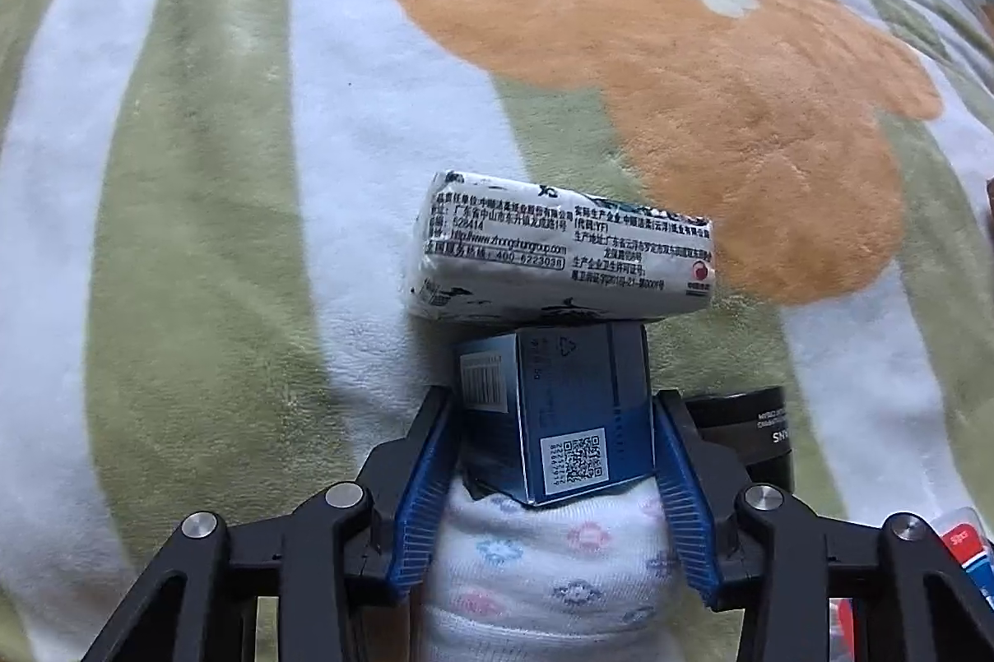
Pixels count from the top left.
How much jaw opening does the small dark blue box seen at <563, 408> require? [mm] 41 millimeters wide.
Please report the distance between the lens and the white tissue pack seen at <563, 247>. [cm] That's 9 centimeters.
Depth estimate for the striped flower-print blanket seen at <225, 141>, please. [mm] It's about 128 millimeters away.
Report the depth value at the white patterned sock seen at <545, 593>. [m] 0.09 meters.
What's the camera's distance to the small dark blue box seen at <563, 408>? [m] About 0.10 meters from the camera.
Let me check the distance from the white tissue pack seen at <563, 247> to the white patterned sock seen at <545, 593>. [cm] About 7 centimeters.
